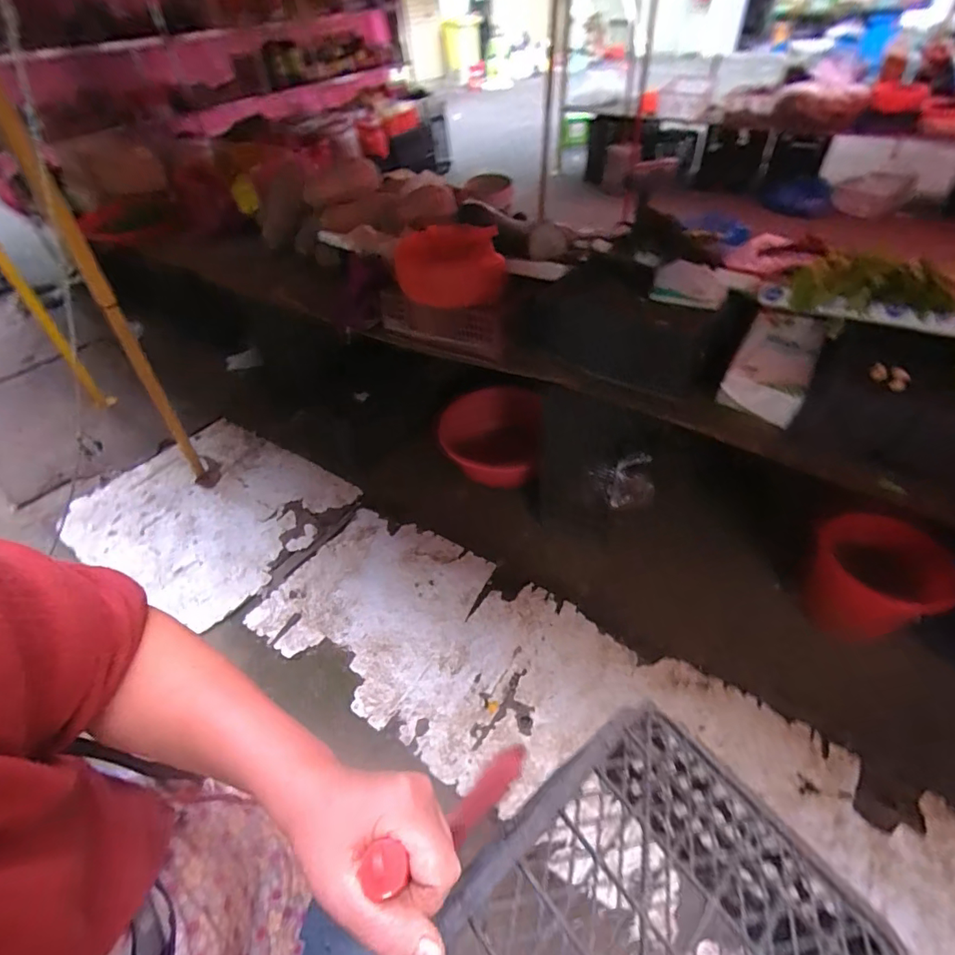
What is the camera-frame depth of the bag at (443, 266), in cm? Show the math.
Edge pixels: (393, 264), (506, 264)
True size parallel to the image plane: about 31.1 cm
Size in the image = 506 - 393 = 113 px
Focal length: about 480 px
Distance = focal length * true size / size in the image = 480 * 31.1 / 113 = 132.1 cm
